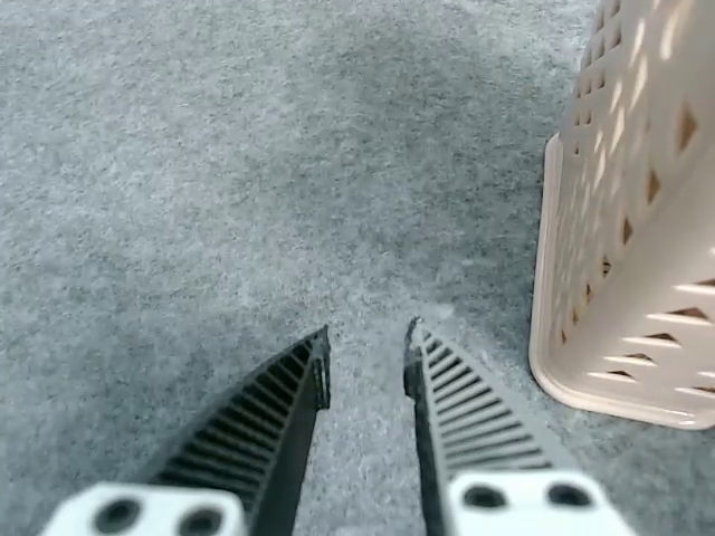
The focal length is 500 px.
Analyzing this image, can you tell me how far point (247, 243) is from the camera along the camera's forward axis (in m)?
0.238

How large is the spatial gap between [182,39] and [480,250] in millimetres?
237

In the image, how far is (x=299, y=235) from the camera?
0.238m

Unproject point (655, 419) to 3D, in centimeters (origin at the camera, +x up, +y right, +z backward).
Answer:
(-5.4, 10.6, -17.9)

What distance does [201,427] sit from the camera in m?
0.090

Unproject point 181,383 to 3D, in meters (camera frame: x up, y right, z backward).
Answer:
(-0.047, -0.071, -0.205)

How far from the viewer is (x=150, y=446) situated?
0.631ft

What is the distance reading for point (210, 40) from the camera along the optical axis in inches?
12.61

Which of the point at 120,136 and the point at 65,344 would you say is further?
the point at 120,136

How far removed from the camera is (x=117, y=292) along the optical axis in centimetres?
23.0

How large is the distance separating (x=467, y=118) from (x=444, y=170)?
38 millimetres

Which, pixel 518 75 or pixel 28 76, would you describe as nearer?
pixel 518 75

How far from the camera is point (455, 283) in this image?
0.715 ft

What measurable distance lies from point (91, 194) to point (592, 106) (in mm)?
235

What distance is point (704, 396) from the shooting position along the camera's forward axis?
0.529ft

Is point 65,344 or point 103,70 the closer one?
point 65,344

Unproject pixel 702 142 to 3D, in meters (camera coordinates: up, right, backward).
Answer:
(0.021, 0.058, -0.085)

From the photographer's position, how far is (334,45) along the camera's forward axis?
0.308 meters

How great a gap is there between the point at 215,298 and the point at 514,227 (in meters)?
0.139

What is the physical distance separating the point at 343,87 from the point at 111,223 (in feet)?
0.475

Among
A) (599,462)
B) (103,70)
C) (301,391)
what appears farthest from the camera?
(103,70)

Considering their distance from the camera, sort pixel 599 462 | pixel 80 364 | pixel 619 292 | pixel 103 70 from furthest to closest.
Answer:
pixel 103 70 > pixel 80 364 > pixel 599 462 > pixel 619 292

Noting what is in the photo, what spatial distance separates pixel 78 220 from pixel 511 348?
0.703 feet
